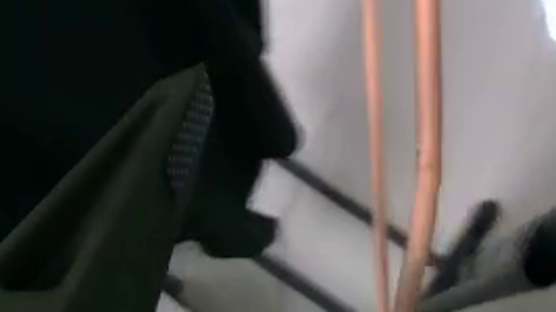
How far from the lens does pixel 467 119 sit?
1.105 meters

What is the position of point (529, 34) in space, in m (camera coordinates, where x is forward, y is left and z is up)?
(1.122, -0.445, 0.215)

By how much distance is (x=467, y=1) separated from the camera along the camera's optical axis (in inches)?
45.27

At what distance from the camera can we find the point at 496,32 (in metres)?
1.130

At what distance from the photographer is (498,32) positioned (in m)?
1.130

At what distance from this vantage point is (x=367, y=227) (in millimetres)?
1093

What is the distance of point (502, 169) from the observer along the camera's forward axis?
1070 mm

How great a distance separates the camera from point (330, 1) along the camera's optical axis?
1.191 metres

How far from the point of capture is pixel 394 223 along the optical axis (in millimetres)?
1089

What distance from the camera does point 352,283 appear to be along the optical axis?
1.078 metres
